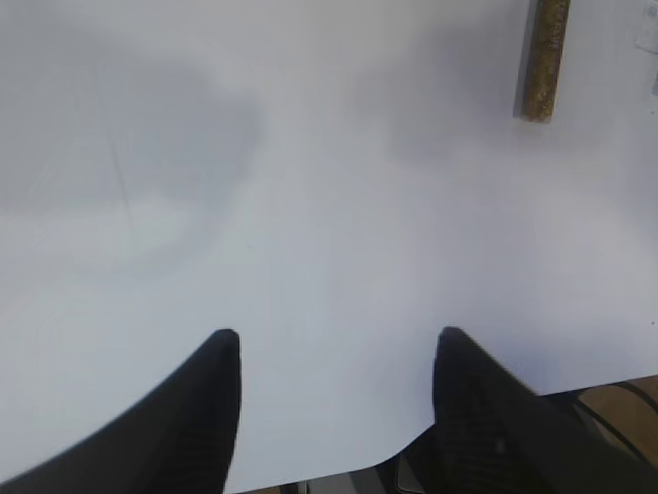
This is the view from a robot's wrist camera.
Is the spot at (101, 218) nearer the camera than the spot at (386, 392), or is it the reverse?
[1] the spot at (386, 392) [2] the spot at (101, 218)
[2]
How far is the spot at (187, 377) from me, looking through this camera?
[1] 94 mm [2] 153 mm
[1]
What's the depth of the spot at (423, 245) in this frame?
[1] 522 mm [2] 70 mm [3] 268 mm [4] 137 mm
[3]
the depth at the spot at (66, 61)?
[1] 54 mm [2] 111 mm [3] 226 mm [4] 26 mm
[3]
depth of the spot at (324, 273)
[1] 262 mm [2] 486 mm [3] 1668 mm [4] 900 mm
[1]
